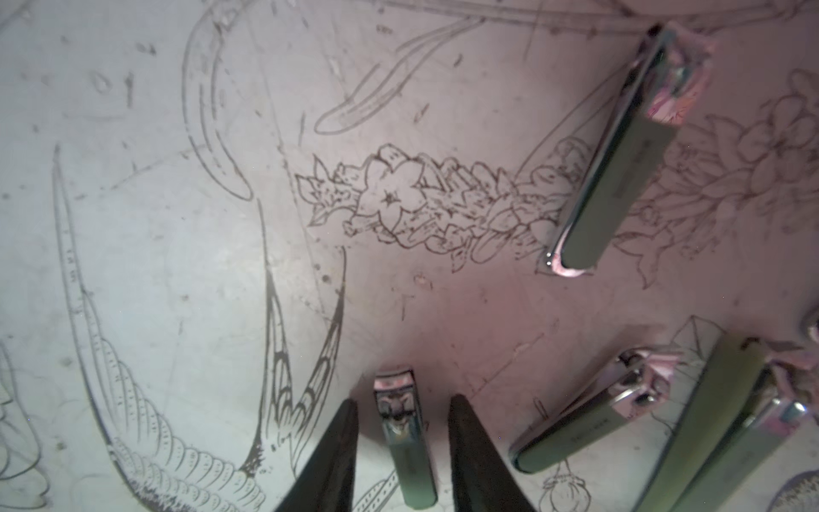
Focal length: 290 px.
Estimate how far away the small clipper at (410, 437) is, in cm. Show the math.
Actual span: about 1.2 cm
Opposite edges: (387, 443), (424, 435)
Span in pixels = sqrt((424 - 387)^2 + (443 - 435)^2) = 38 px
Depth = focal length * actual span / span in pixels = 290 * 1.2 / 38 = 9.2 cm
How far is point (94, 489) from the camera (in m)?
0.105
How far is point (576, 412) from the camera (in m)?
0.089
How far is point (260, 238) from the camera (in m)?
0.082
